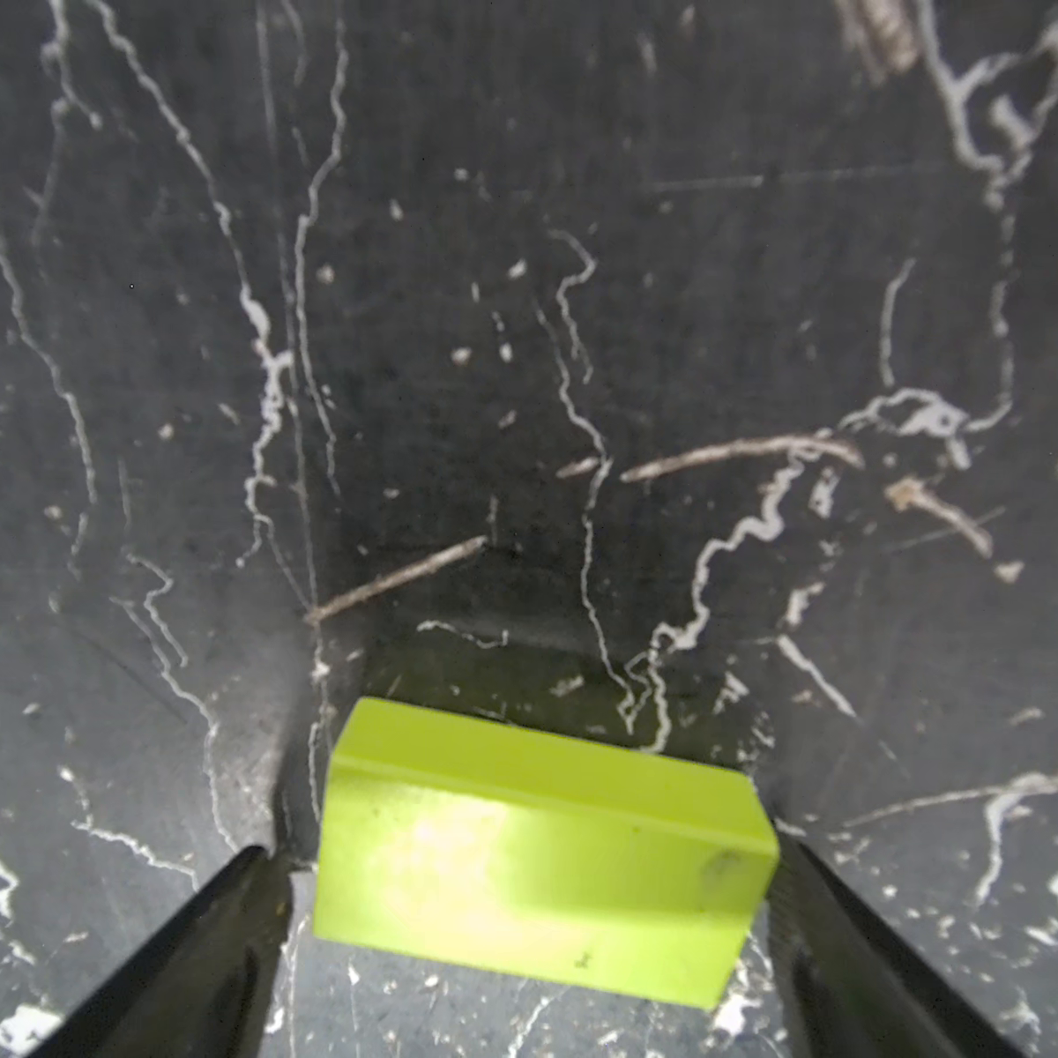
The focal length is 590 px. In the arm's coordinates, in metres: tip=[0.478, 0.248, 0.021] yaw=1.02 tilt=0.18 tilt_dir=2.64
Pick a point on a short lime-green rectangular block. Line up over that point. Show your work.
Short lime-green rectangular block: at (540, 879)
Spot straight below the gripper: (534, 873)
Error right in the picture ≈ 0.001 m
Error up in the picture ≈ 0.012 m
Picture right, in the arm's axes = (cos(yaw), sin(yaw)) = (cos(1.02), sin(1.02)) = (0.523, 0.852)
Picture up, in the arm's axes = (-sin(yaw), cos(yaw)) = (-0.852, 0.523)
Move = error right × picture right + error up × picture up = 0.001 × (0.523, 0.852) + 0.012 × (-0.852, 0.523) = (-0.010, 0.007) m
Goal = tip + move = (0.478, 0.248) + (-0.010, 0.007) = (0.468, 0.255) m
Distance to move = √((-0.010)² + 0.007²) = 0.012 m
Lined up to begin with (within 0.02 m)? 0.012 < 0.02, so yes
